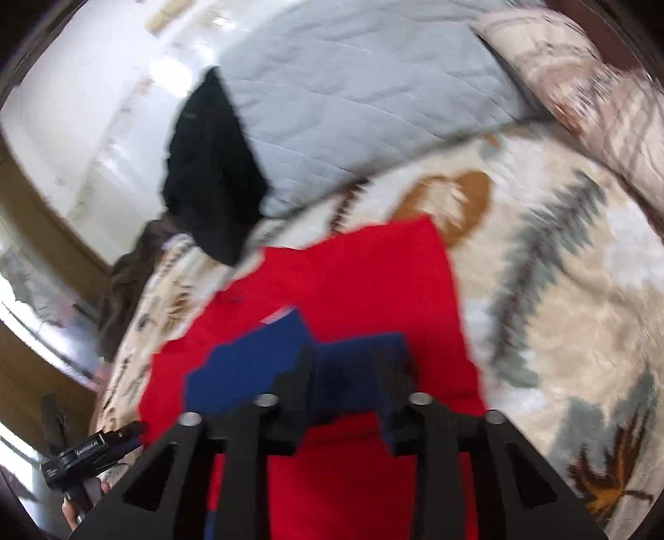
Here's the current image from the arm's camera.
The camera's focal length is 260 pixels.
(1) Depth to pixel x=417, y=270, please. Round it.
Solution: 0.19m
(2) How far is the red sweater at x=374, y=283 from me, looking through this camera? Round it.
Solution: 0.21m
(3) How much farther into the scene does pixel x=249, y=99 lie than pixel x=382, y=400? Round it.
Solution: 0.22m
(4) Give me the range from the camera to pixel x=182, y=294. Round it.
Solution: 0.44m
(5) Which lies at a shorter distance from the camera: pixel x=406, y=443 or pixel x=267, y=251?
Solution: Pixel x=406, y=443
